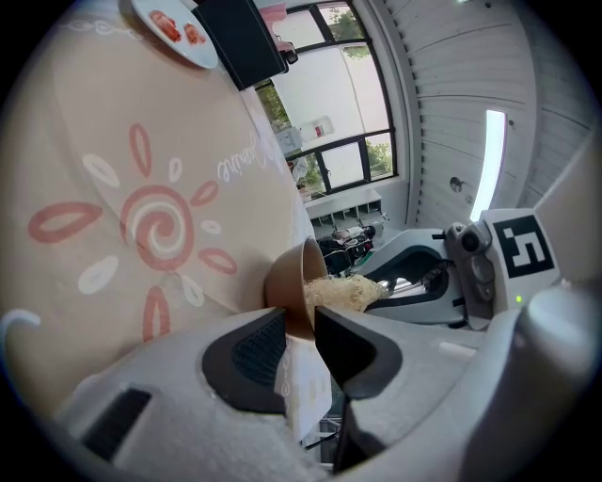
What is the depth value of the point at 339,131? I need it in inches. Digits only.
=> 87.8
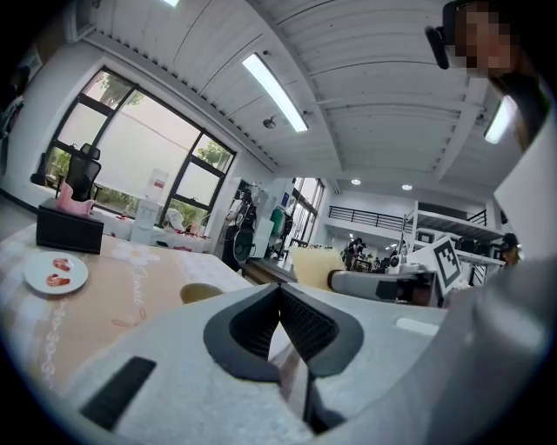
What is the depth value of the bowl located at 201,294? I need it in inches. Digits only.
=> 11.1
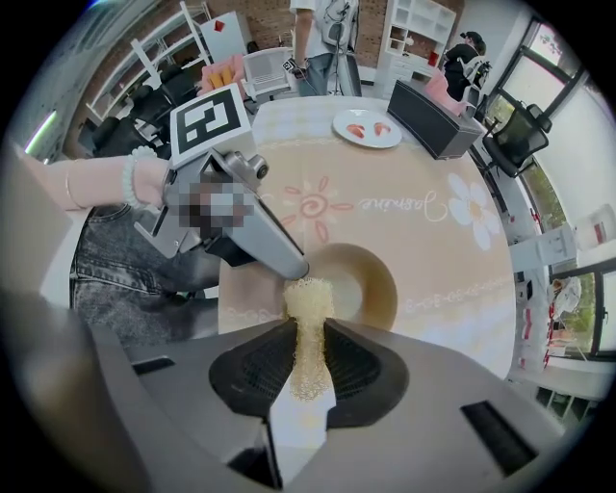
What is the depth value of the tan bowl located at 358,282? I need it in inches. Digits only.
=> 7.2
